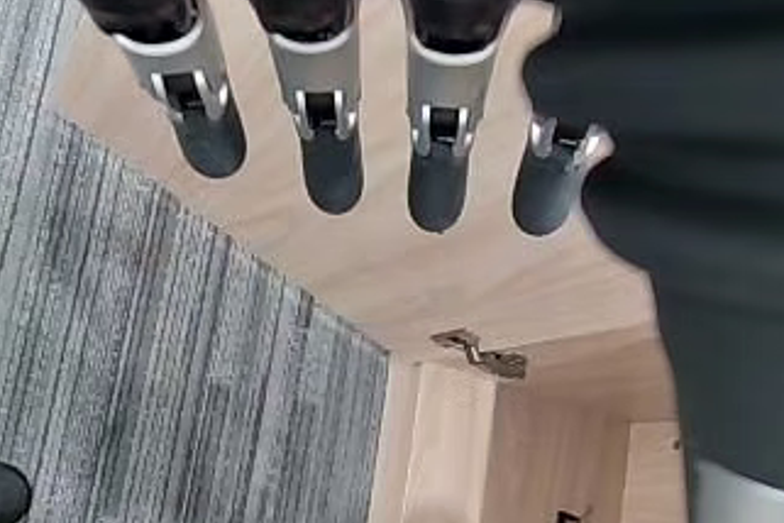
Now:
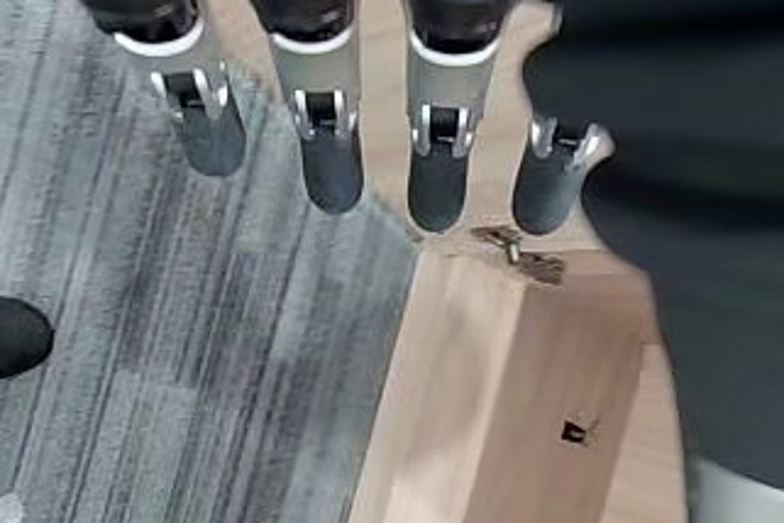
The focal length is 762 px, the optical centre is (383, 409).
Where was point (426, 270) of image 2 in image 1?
[396, 380]
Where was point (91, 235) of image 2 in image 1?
[64, 391]
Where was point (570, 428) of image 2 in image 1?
[563, 518]
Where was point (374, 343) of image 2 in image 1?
[354, 459]
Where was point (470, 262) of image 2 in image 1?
[436, 368]
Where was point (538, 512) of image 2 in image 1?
out of view
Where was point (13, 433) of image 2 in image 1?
out of view
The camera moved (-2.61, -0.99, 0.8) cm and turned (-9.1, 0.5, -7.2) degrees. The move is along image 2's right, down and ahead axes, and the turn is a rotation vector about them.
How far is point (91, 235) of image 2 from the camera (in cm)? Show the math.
Match in image 1: (64, 391)
Lens distortion: small
With the camera's turn undone = (64, 391) rotated by (9.1, -0.5, 7.2) degrees = (62, 227)
Disparity in x = 62 - 91 = -29 px
Pixels from centre = 62 - 383 = -321 px
Depth = (focal length * move right - pixels from centre * move ahead) / disparity = (762 * (-2.61) - (-321) * 0.8) / (-29) = (-1988.82 - (-256.8)) / (-29) = -1732.02 / (-29) = 59.7 cm
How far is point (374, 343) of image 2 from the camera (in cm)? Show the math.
Match in image 1: (354, 459)
Lens distortion: small
With the camera's turn undone = (354, 459) rotated by (9.1, -0.5, 7.2) degrees = (349, 334)
Disparity in x = 349 - 374 = -25 px
Pixels from centre = 349 - 383 = -34 px
Depth = (focal length * move right - pixels from centre * move ahead) / disparity = (762 * (-2.61) - (-34) * 0.8) / (-25) = (-1988.82 - (-27.2)) / (-25) = -1961.62 / (-25) = 78.5 cm
